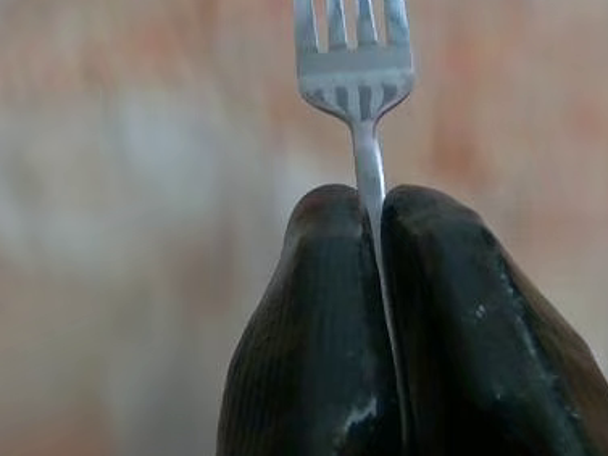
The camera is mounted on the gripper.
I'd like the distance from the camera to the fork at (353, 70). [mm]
It's about 120 millimetres away.
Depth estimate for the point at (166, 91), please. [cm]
It's about 20.3 centimetres away.
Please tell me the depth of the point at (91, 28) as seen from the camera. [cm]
The depth is 22.8 centimetres.
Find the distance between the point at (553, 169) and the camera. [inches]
The depth is 6.9 inches.
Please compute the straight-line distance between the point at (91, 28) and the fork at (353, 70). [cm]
Just about 14.3 centimetres.
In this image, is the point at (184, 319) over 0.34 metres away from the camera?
no
